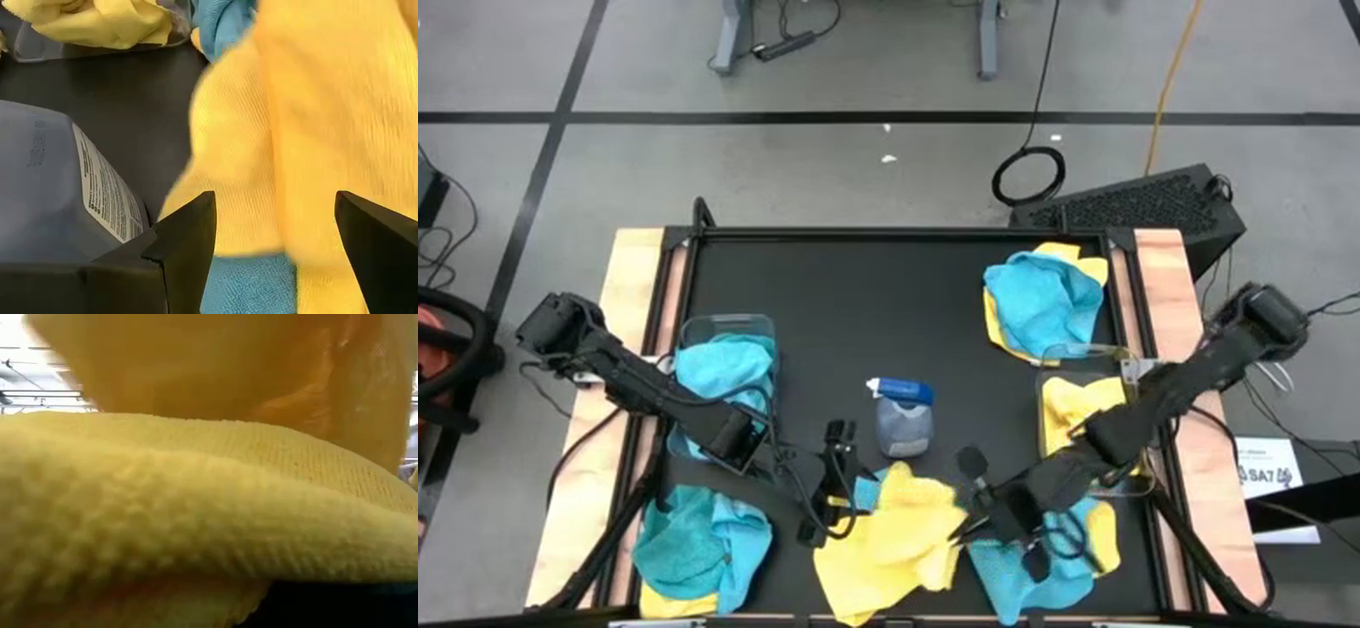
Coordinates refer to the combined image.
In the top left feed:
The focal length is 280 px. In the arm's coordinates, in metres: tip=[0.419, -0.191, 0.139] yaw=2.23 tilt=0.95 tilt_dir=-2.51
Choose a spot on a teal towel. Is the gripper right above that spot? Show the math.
Teal towel: at (250, 288)
Where the gripper would land: (263, 265)
Gap right in the picture ~ -0.008 m
Gap up in the picture ~ -0.012 m
Picture right, in the arm's axes = (cos(yaw), sin(yaw)) = (cos(2.23), sin(2.23)) = (-0.612, 0.790)
Picture up, in the arm's axes = (-sin(yaw), cos(yaw)) = (-0.790, -0.612)
Move = gap right * picture right + gap up * picture up = -0.008 * (-0.612, 0.790) + (-0.012) * (-0.790, -0.612) = (0.014, 0.001) m
New position = tip + move = (0.419, -0.191) + (0.014, 0.001) = (0.433, -0.190) m
Length of the move = sqrt(0.014**2 + 0.001**2) = 0.014 m
Lined up (within 0.02 m)? 0.014 < 0.02, so yes
